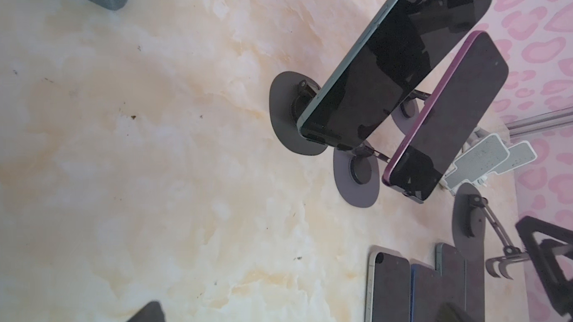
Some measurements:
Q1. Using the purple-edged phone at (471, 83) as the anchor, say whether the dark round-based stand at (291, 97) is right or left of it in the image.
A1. left

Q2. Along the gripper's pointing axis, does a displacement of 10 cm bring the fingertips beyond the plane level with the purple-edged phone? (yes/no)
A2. no

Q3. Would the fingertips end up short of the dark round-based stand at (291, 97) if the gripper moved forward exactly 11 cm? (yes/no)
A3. yes

